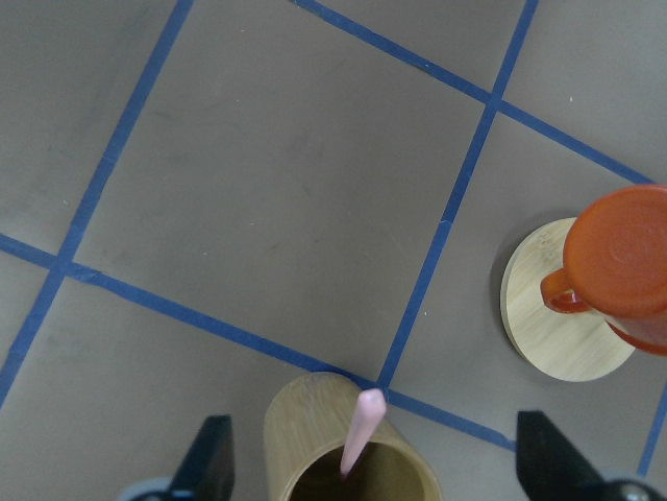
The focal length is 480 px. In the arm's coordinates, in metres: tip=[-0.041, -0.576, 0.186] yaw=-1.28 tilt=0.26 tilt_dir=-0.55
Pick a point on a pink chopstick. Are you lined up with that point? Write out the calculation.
Pink chopstick: pixel (356, 431)
Going straight down, the gripper lands at: (370, 427)
Error right in the image ≈ -0.002 m
Error up in the image ≈ -0.005 m
Image right, in the arm's axes = (cos(yaw), sin(yaw)) = (cos(-1.28), sin(-1.28)) = (0.287, -0.958)
Image up, in the arm's axes = (-sin(yaw), cos(yaw)) = (0.958, 0.287)
Move = error right * image right + error up * image up = -0.002 * (0.287, -0.958) + (-0.005) * (0.958, 0.287) = (-0.005, 0.000) m
Goal = tip + move = (-0.041, -0.576) + (-0.005, 0.000) = (-0.046, -0.576) m
Length of the move = sqrt((-0.005)^2 + 0.000^2) = 0.005 m
Lined up (within 0.02 m)? 0.005 < 0.02, so yes
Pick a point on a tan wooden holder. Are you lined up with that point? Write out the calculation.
Tan wooden holder: pixel (297, 428)
Going straight down, the gripper lands at: (370, 427)
Error right in the image ≈ -0.013 m
Error up in the image ≈ -0.030 m
Image right, in the arm's axes = (cos(yaw), sin(yaw)) = (cos(-1.28), sin(-1.28)) = (0.287, -0.958)
Image up, in the arm's axes = (-sin(yaw), cos(yaw)) = (0.958, 0.287)
Move = error right * image right + error up * image up = -0.013 * (0.287, -0.958) + (-0.030) * (0.958, 0.287) = (-0.032, 0.004) m
Goal = tip + move = (-0.041, -0.576) + (-0.032, 0.004) = (-0.073, -0.572) m
Length of the move = sqrt((-0.032)^2 + 0.004^2) = 0.032 m
Lined up (within 0.02 m)? 0.032 >= 0.02, so no
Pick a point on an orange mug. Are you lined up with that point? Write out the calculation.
Orange mug: pixel (624, 251)
Going straight down, the gripper lands at: (370, 427)
Error right in the image ≈ 0.136 m
Error up in the image ≈ 0.061 m
Image right, in the arm's axes = (cos(yaw), sin(yaw)) = (cos(-1.28), sin(-1.28)) = (0.287, -0.958)
Image up, in the arm's axes = (-sin(yaw), cos(yaw)) = (0.958, 0.287)
Move = error right * image right + error up * image up = 0.136 * (0.287, -0.958) + 0.061 * (0.958, 0.287) = (0.097, -0.113) m
Goal = tip + move = (-0.041, -0.576) + (0.097, -0.113) = (0.056, -0.689) m
Length of the move = sqrt(0.097^2 + (-0.113)^2) = 0.149 m
Lined up (within 0.02 m)? 0.149 >= 0.02, so no
